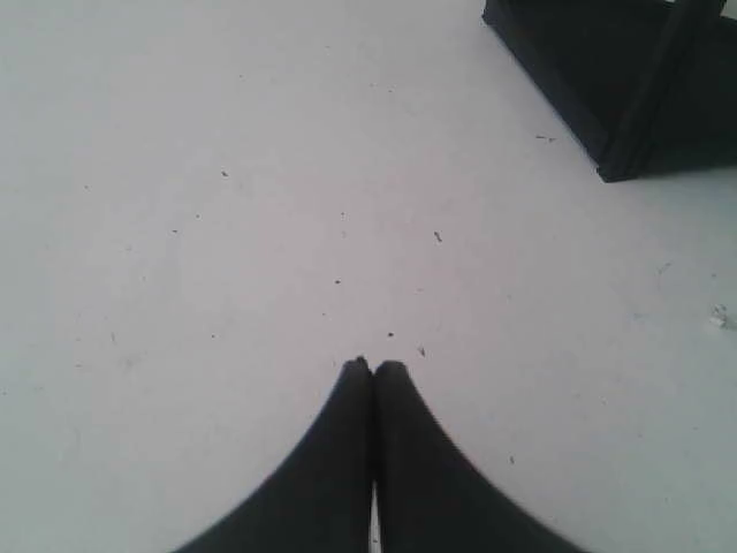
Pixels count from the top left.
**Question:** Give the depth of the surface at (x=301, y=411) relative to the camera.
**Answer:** 25.3 centimeters

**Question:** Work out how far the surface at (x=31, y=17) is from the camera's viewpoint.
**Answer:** 51.6 centimeters

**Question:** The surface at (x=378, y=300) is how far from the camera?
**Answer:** 30.6 centimeters

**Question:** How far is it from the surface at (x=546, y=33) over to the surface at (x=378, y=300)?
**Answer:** 32.2 centimeters

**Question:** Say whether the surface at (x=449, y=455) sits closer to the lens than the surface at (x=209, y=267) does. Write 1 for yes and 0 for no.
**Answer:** 1

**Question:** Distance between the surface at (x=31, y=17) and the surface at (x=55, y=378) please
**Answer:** 40.3 centimeters

